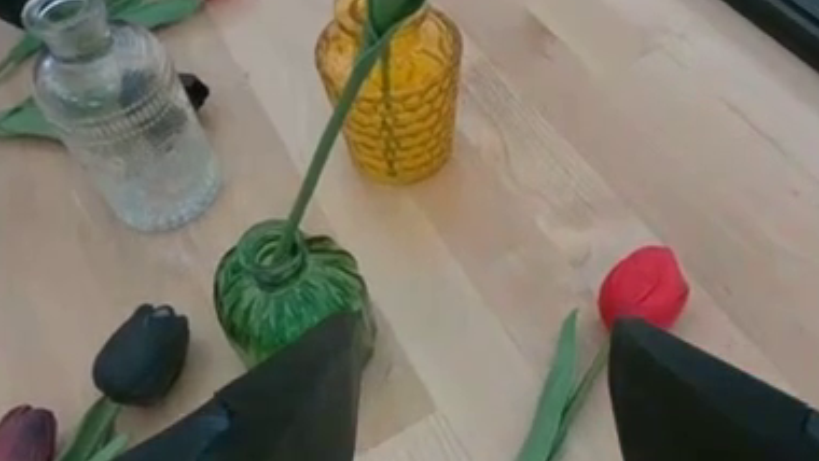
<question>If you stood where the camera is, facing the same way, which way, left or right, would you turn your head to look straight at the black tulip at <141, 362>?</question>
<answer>Left.</answer>
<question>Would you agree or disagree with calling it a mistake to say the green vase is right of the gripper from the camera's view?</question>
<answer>Agree.</answer>
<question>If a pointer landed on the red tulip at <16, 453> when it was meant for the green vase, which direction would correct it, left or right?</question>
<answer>Right.</answer>
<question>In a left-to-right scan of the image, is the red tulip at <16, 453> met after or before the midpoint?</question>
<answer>Before.</answer>
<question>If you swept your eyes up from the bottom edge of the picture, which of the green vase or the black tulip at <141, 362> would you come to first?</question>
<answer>The black tulip.</answer>
